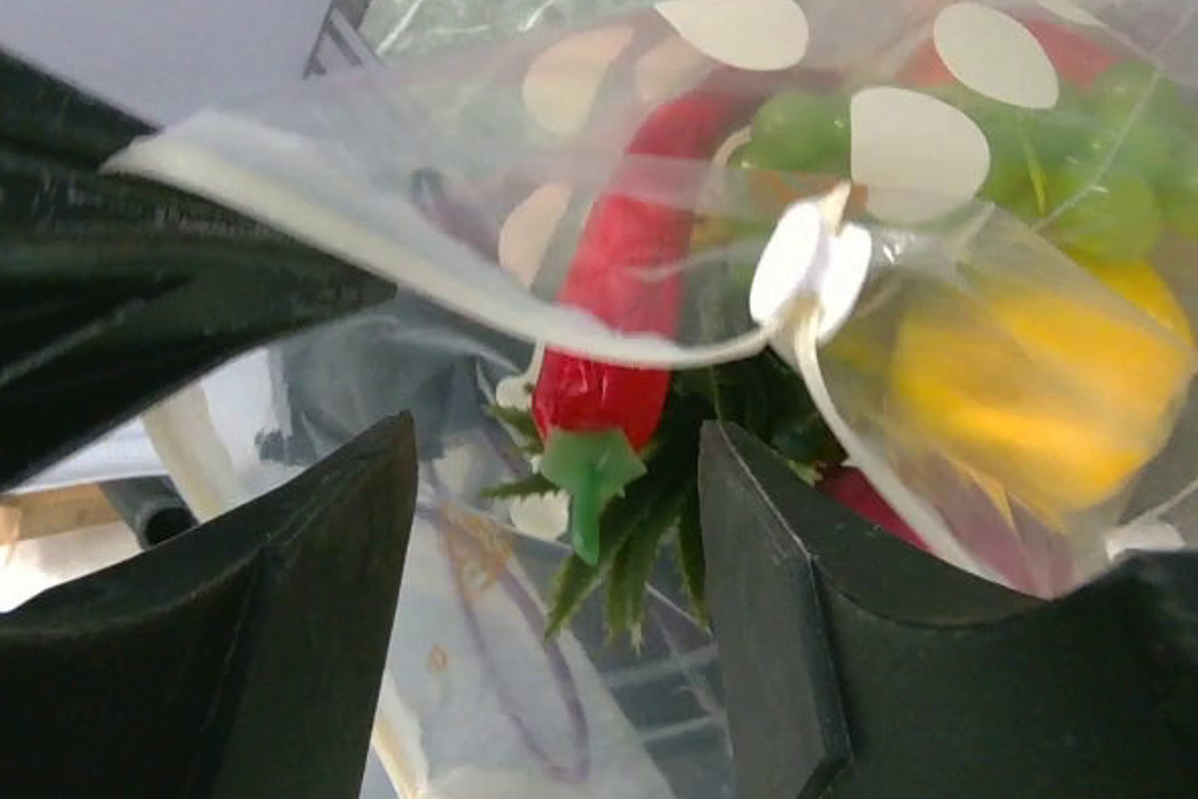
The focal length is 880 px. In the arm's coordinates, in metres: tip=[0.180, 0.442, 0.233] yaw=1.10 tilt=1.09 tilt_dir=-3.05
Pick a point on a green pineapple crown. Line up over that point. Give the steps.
Green pineapple crown: pixel (630, 543)
Spot straight below the gripper: (1027, 372)
Offset right in the picture ≈ -0.019 m
Offset up in the picture ≈ -0.029 m
Picture right, in the arm's axes = (cos(yaw), sin(yaw)) = (cos(1.10), sin(1.10)) = (0.454, 0.891)
Picture up, in the arm's axes = (-sin(yaw), cos(yaw)) = (-0.891, 0.454)
Move = offset right · picture right + offset up · picture up = -0.019 · (0.454, 0.891) + (-0.029) · (-0.891, 0.454) = (0.017, -0.030) m
New position = tip + move = (0.180, 0.442) + (0.017, -0.030) = (0.197, 0.412) m
Length of the move = √(0.017² + (-0.030)²) = 0.034 m
Lined up to begin with (within 0.02 m)? 0.034 ≥ 0.02, so no
